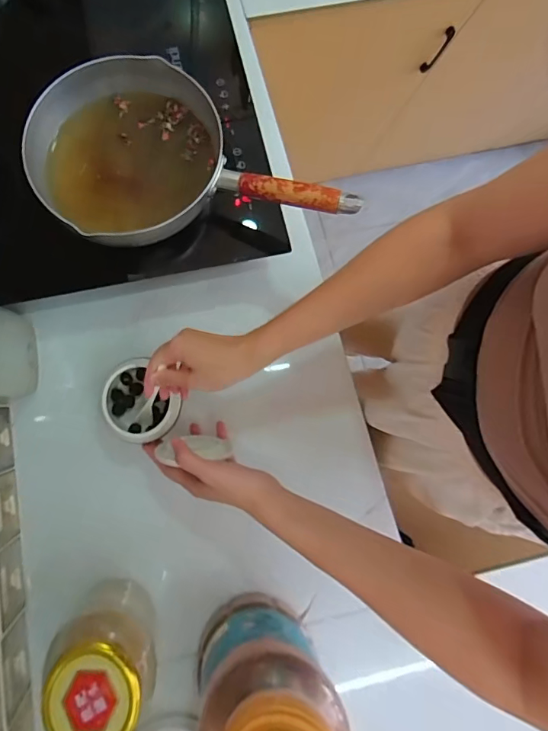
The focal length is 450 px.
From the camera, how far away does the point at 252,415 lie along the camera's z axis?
64.5 centimetres

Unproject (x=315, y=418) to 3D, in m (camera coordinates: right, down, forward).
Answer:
(0.048, 0.058, 0.659)

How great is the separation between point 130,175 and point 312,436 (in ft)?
1.37

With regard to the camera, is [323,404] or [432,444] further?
[323,404]

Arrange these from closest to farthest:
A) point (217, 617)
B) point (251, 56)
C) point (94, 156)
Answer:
point (94, 156) → point (217, 617) → point (251, 56)

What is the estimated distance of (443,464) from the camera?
0.55 m

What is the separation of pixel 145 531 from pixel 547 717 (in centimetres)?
40.6

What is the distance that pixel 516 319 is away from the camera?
41.0cm

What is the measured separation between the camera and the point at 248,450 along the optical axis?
64.6cm

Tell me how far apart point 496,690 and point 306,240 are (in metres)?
0.48

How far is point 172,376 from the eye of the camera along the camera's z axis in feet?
1.62

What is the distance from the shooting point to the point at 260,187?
0.46 m

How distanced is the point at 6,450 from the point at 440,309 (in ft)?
1.71

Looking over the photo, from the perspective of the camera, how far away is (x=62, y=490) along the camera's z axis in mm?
595

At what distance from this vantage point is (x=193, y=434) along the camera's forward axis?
23.54 inches

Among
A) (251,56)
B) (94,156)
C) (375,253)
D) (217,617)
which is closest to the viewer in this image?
(375,253)

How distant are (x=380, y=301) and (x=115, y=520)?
16.82 inches

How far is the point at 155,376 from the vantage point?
49.5 centimetres

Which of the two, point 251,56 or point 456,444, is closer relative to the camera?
point 456,444

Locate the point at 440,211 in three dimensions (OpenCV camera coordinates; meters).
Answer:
(0.139, -0.137, 0.394)

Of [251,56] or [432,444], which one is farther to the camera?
[251,56]

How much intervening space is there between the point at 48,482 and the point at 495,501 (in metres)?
0.50

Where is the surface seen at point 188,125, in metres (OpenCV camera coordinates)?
(-0.107, -0.305, 0.510)
